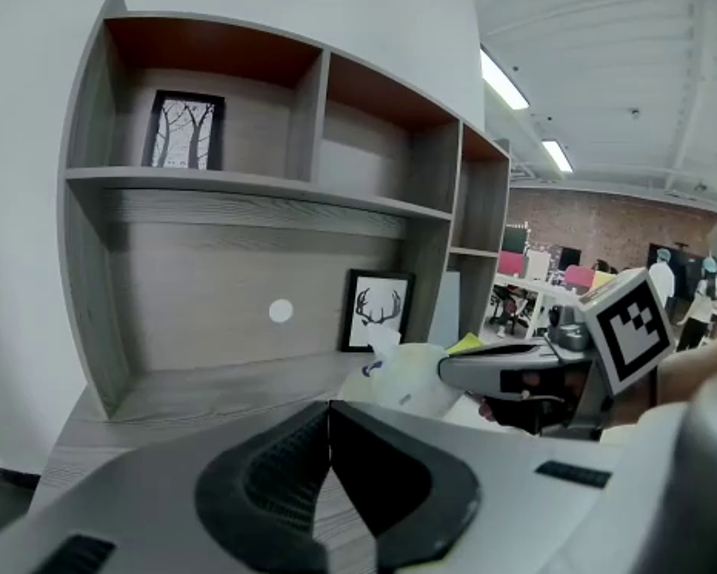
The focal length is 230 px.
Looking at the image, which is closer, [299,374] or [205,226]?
[205,226]

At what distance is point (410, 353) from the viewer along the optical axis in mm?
221

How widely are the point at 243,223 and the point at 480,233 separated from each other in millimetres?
629

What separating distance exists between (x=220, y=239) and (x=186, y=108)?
8.81 inches

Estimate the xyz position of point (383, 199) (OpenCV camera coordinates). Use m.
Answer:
(0.042, -0.137, 0.352)

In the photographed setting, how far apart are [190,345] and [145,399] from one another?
4.89 inches

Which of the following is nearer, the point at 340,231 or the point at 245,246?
the point at 245,246

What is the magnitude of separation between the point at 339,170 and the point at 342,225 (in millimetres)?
112

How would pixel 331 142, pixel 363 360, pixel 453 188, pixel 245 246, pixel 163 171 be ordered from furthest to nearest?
pixel 363 360
pixel 453 188
pixel 331 142
pixel 245 246
pixel 163 171

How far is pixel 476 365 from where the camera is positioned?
18.7 cm

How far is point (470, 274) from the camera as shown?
0.683 m

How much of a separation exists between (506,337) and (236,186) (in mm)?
3148

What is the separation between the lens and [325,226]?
1.437ft

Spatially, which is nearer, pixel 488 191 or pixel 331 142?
pixel 331 142

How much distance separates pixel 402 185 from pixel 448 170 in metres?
0.117

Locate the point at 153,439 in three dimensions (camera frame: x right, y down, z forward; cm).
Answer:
(-26.2, 20.9, 20.2)

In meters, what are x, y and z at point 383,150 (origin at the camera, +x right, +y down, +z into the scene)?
(0.064, -0.304, 0.476)

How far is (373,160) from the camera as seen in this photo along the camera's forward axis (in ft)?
1.538

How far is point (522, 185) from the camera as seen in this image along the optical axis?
4045 millimetres

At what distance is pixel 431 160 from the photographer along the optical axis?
0.478 metres

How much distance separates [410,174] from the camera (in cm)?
53.2

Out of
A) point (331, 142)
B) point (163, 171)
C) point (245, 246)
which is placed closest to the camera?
point (163, 171)

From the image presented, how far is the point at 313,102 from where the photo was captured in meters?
0.267
